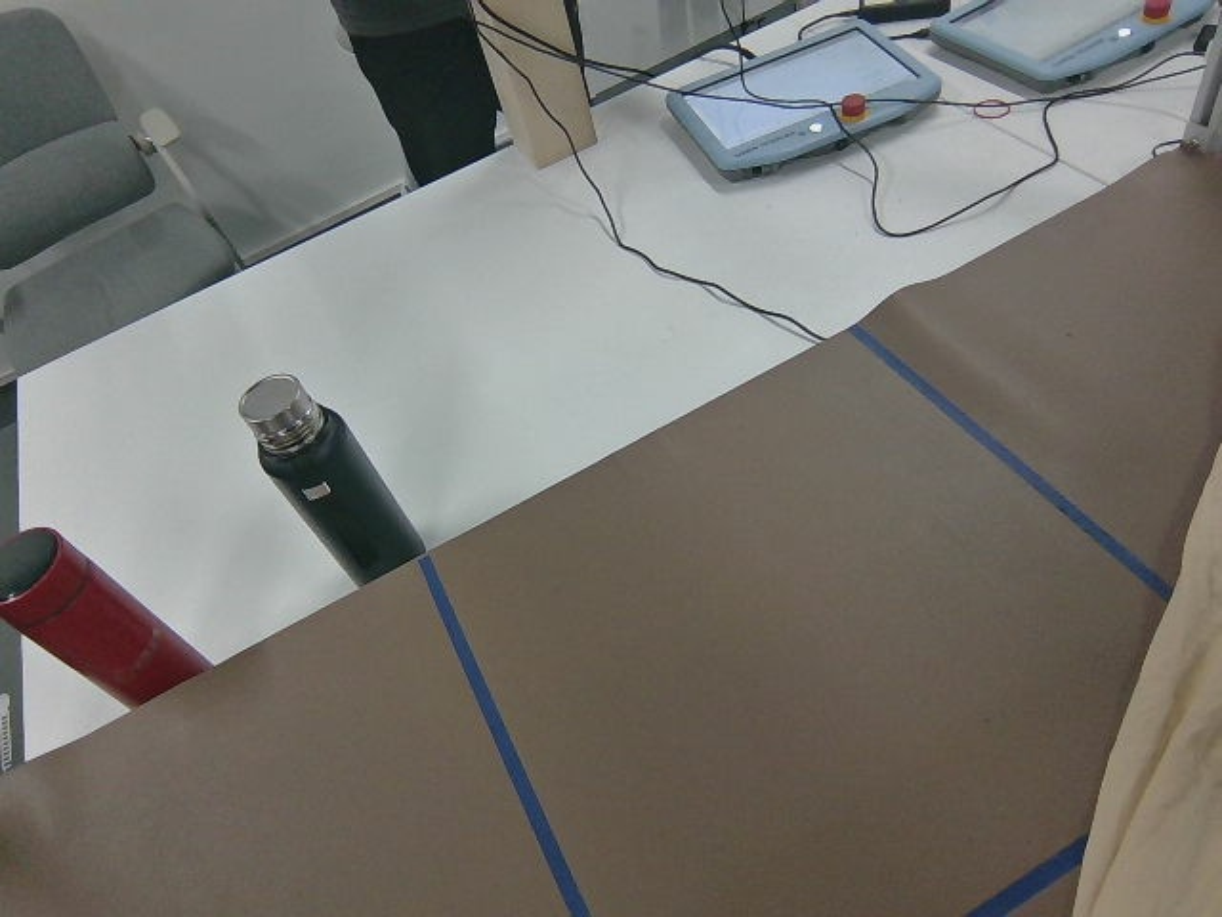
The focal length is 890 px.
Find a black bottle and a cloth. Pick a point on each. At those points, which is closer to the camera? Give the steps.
Black bottle: pixel (312, 453), depth ≈ 65.8 cm
Cloth: pixel (1156, 835), depth ≈ 45.8 cm
Compare the depths: 45.8 < 65.8
Closer to the camera: cloth
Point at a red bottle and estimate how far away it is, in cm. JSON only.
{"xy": [58, 597], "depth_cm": 59.4}
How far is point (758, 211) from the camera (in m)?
1.046
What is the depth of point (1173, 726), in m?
0.490
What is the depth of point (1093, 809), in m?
0.480
